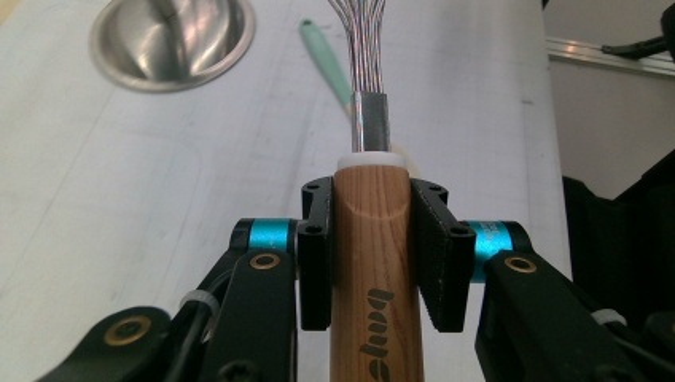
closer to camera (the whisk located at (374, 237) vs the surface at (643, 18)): whisk located at (374, 237)
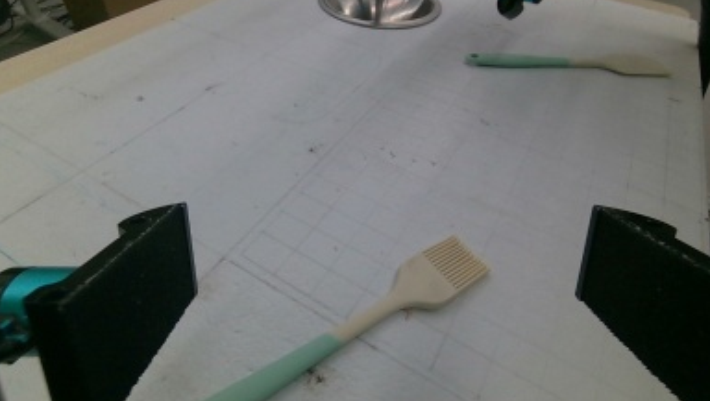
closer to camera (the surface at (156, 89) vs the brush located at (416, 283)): brush located at (416, 283)
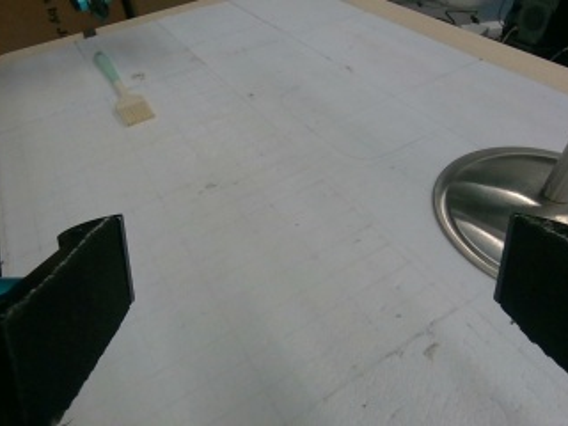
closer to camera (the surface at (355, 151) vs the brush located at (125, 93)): surface at (355, 151)
